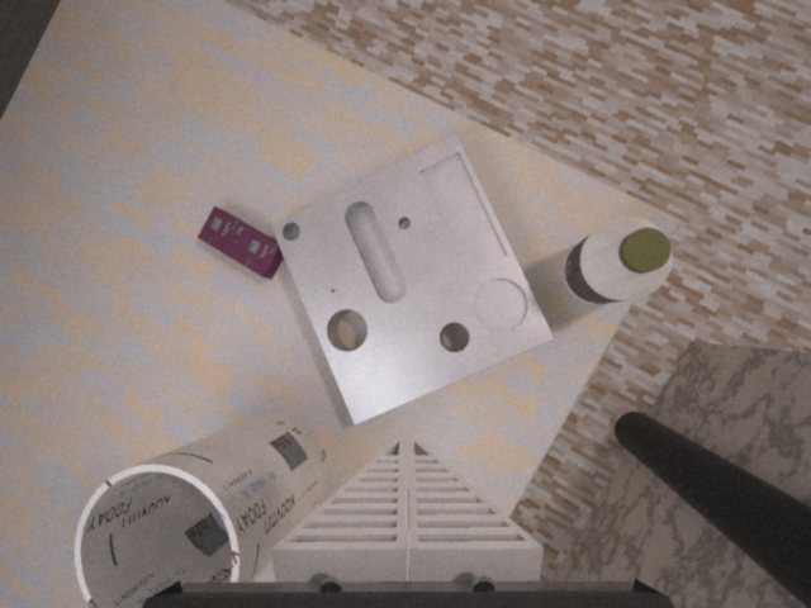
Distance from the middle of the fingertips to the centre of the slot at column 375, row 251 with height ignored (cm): 13.9 cm
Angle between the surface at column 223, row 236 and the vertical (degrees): 90°
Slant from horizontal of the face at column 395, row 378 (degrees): 0°
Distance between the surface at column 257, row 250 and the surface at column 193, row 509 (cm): 26.1 cm
